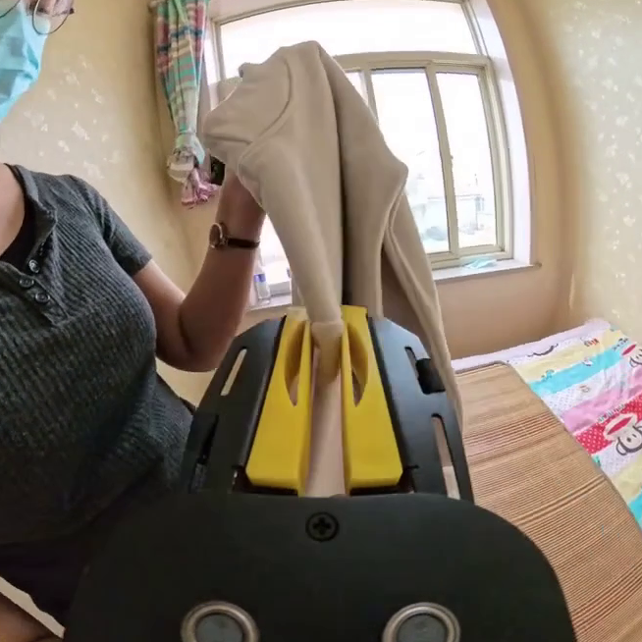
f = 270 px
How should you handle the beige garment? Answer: Grip it gently and lift it slowly so the fabric doesn't stretch or snag.
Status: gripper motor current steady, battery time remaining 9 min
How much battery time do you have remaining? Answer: 9 min
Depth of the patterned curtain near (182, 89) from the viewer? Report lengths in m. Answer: 0.984 m.
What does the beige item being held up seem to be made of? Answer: Soft fabric
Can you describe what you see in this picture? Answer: A person wearing a face mask and a dark grey top holds up a beige garment in front of a yellow-and-black gripper, in a room with a bright window and a bed.
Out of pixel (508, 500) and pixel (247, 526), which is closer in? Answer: Pixel (247, 526).
